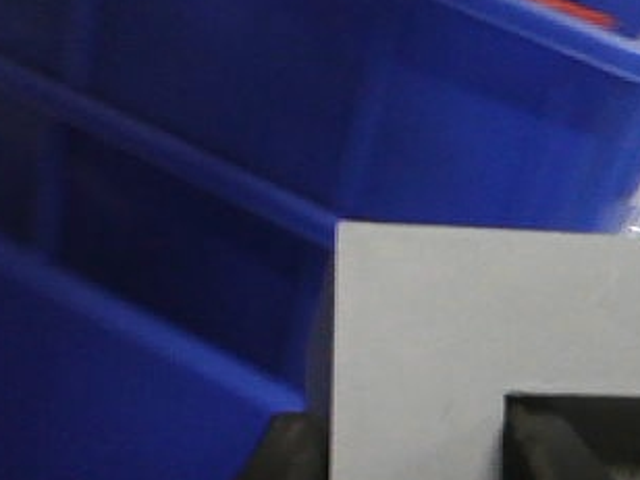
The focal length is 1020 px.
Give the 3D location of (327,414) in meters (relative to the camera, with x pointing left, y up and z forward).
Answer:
(-0.001, -0.021, 0.124)

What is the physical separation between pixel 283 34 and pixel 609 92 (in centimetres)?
18.3

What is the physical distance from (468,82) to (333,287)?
16.09 inches

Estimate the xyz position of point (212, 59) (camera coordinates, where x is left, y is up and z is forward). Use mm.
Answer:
(61, 104, 596)

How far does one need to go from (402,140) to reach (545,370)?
0.436 meters

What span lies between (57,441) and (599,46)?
0.315m

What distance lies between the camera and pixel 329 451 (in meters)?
0.117

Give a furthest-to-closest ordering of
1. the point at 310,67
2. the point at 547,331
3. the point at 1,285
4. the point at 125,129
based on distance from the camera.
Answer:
the point at 125,129 > the point at 310,67 > the point at 1,285 > the point at 547,331

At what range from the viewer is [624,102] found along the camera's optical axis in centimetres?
48.6

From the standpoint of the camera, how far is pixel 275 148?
0.598 m

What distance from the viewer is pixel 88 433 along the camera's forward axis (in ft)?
1.604

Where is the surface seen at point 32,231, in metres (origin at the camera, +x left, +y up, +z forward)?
(0.197, 0.006, 0.730)

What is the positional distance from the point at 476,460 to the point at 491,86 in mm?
415

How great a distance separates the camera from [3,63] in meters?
0.672

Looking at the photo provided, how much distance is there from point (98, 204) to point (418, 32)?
268mm

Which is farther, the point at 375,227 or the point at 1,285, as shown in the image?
the point at 1,285

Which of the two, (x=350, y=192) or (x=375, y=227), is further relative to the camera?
(x=350, y=192)

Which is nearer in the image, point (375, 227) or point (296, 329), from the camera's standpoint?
point (375, 227)

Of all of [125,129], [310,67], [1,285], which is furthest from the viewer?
[125,129]

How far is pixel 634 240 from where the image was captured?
0.424 feet

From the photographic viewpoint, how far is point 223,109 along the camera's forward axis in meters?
0.606

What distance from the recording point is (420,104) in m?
0.539

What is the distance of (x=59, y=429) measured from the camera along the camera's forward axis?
0.498 meters
